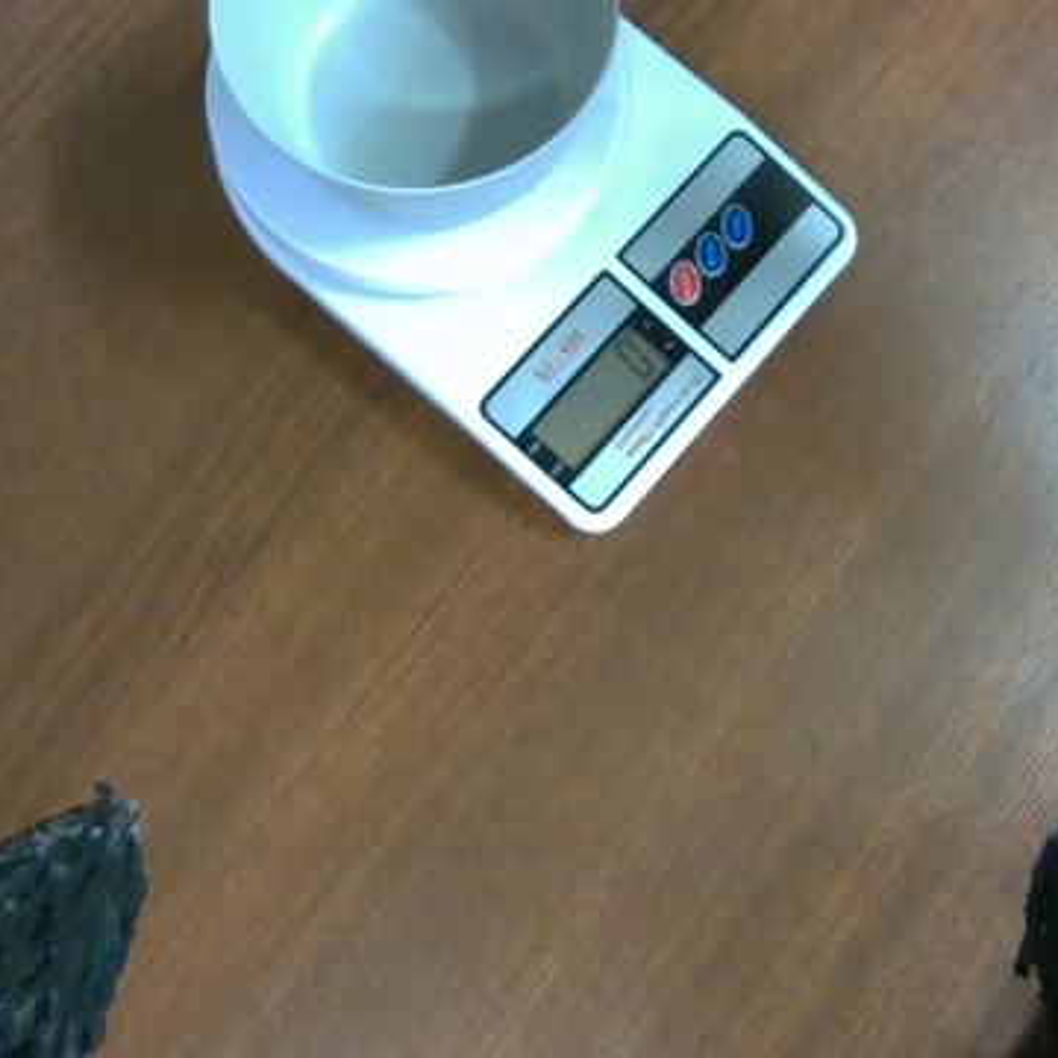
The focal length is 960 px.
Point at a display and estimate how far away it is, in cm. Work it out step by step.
Location: (630, 368)
Edges: (552, 451), (651, 343)
Size in the image = sqrt((651 - 552)^2 + (451 - 343)^2) = 147 px
Actual size ≈ 5.2 cm
Depth = focal length * actual size / size in the image = 960 * 5.2 / 147 = 34.0 cm
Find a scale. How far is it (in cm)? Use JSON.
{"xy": [577, 312], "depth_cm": 33.1}
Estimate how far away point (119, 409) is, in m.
0.341
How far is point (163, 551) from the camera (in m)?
0.334
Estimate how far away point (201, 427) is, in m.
0.341
